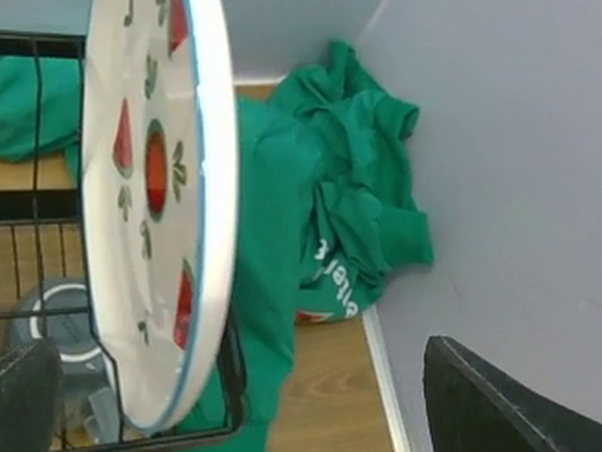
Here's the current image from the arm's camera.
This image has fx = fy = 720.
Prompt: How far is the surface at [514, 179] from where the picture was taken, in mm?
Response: About 518 millimetres

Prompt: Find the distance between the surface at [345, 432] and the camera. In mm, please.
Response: About 586 millimetres

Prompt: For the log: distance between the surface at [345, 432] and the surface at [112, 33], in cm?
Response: About 38.5 centimetres

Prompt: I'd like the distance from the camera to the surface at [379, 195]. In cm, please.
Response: About 63.2 centimetres

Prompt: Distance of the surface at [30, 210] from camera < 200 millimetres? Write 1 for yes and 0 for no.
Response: 0

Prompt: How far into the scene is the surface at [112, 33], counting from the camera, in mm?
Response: About 324 millimetres

